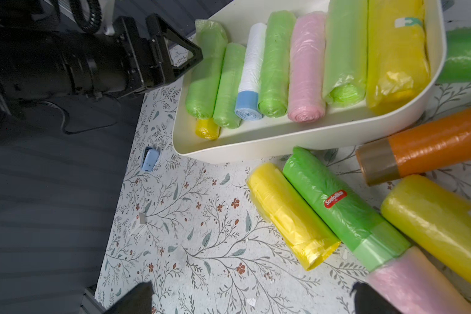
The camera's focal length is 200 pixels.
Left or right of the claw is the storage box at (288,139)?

right

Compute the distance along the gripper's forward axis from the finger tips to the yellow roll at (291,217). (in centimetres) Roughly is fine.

13 centimetres

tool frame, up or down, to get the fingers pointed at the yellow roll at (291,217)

down

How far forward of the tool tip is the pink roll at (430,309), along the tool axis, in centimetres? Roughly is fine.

4 centimetres

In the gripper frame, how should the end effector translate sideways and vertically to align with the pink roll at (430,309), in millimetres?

right: 132 millimetres, down: 63 millimetres

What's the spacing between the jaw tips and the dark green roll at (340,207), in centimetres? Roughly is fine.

15 centimetres

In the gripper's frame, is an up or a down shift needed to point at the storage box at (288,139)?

up

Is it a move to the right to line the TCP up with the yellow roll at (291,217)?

yes

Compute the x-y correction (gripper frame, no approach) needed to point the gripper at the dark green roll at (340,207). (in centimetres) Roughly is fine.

right: 9 centimetres, down: 3 centimetres

